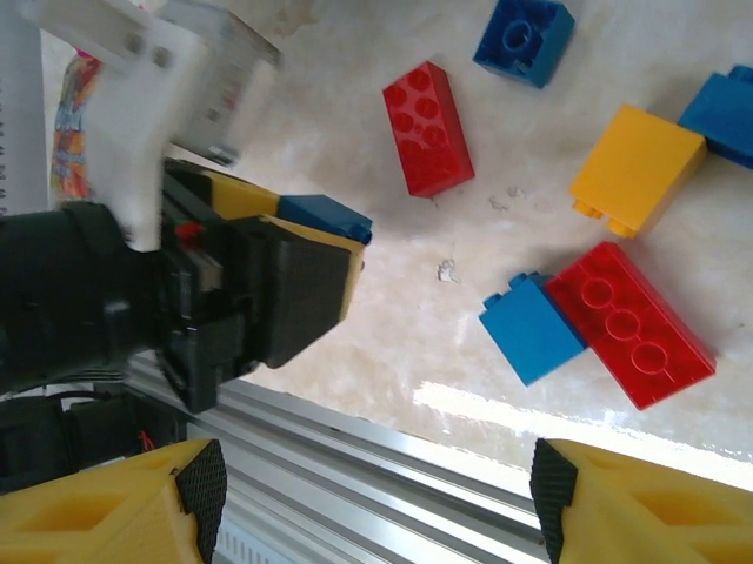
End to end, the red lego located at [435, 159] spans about 6.5 centimeters.
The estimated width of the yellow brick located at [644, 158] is 3.4 centimeters.
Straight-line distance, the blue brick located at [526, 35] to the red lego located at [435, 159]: 6.9 centimeters.
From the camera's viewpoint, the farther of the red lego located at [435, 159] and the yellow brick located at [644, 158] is the red lego.
